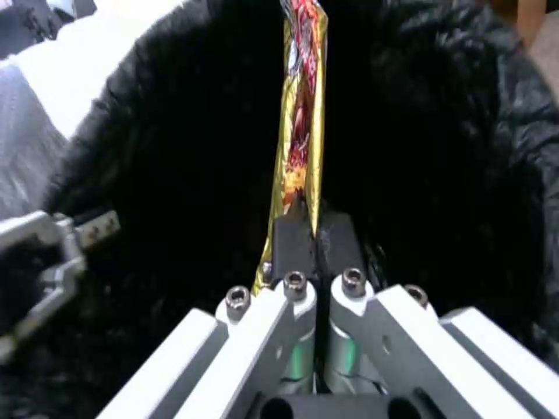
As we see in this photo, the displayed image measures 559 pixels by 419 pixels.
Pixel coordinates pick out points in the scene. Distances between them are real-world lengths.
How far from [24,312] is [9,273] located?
0.01 metres

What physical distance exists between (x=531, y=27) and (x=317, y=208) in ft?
3.89

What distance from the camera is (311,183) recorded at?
0.12 m

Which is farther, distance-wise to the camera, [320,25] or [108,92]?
[108,92]

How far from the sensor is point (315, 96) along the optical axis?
12.4 cm

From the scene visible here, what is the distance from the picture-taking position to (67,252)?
0.15m

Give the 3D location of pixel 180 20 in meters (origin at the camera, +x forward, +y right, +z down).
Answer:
(0.179, -0.063, -0.091)

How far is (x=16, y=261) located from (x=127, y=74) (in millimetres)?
100

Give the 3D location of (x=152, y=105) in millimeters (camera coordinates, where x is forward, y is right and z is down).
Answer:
(194, -88, -55)

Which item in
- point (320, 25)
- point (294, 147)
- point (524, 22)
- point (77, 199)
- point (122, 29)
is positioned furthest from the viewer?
point (524, 22)

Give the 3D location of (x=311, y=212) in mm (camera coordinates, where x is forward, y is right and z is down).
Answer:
(120, 13, 0)

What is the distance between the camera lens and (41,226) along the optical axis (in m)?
0.14

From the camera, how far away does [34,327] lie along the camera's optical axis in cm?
13.7

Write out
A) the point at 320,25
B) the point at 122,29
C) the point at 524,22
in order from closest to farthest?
the point at 320,25
the point at 122,29
the point at 524,22

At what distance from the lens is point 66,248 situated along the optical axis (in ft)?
0.49

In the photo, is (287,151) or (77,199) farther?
(77,199)

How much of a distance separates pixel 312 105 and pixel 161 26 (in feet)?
0.38

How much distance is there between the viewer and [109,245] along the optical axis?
7.58 inches

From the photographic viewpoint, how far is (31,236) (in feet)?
0.45

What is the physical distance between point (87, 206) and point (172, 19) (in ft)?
0.34

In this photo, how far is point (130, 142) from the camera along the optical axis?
0.19 m

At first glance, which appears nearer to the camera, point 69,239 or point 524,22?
point 69,239

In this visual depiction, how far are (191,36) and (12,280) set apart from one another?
5.48 inches
